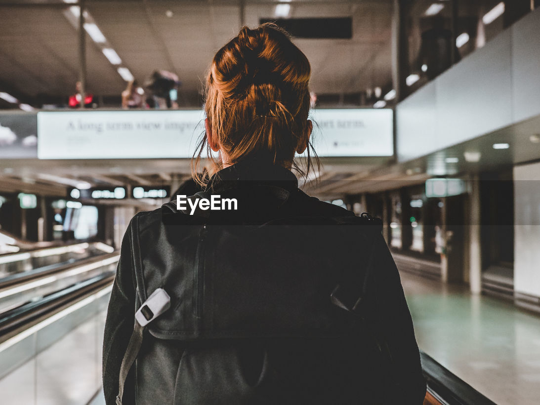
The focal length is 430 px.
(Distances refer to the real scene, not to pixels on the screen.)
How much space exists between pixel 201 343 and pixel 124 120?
22.8 feet

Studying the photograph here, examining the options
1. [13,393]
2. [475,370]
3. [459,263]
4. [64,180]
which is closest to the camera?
[13,393]

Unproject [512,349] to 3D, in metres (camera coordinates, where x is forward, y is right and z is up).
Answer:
(5.68, 3.17, -1.93)

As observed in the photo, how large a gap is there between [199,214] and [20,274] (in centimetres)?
561

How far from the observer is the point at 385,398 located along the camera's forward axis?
755mm

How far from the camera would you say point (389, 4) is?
8026mm

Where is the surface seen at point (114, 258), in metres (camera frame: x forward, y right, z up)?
(9.84, -3.63, -1.30)

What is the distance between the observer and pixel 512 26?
4.46m

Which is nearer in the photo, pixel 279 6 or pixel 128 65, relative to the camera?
pixel 279 6

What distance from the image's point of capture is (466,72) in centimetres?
538

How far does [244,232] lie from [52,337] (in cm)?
446

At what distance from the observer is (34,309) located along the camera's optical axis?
300 centimetres

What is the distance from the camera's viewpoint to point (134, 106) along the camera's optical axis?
7.96m

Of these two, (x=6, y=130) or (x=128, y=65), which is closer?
(x=6, y=130)

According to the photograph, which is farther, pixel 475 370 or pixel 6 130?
pixel 6 130

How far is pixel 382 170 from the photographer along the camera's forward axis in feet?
31.7

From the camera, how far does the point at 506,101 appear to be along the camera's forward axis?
460cm

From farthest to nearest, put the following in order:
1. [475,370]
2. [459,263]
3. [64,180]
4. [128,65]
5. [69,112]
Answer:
[64,180], [459,263], [128,65], [69,112], [475,370]

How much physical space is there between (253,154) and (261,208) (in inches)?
4.3

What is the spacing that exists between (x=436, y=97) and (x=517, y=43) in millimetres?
1793

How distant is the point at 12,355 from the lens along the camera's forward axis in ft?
10.9

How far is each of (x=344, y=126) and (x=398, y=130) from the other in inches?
38.5

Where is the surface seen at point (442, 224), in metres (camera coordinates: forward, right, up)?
(12.02, 4.82, -0.61)
